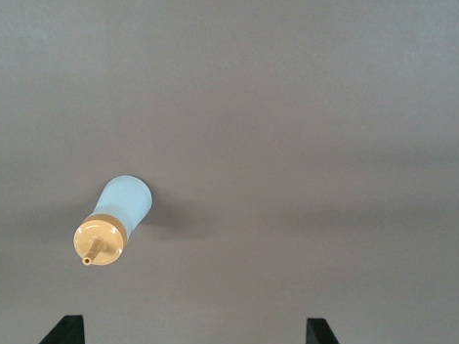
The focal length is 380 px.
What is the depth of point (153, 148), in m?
0.533
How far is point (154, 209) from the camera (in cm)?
55.9
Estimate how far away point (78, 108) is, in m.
0.516
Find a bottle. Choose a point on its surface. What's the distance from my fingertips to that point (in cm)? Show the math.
Where the fingertips would meet: pixel (198, 326), depth: about 16.4 cm
Bottle: pixel (100, 240), depth: about 39.7 cm
Forward = object depth - fingertip depth = 39.7 - 16.4 = 23.3 cm
Right of the fingertips: about -11.9 cm
Down from the fingertips: about -0.5 cm
Total distance = sqrt(forward^2 + right^2 + down^2) = sqrt(23.3^2 + (-11.9)^2 + (-0.5)^2) = 26.2 cm
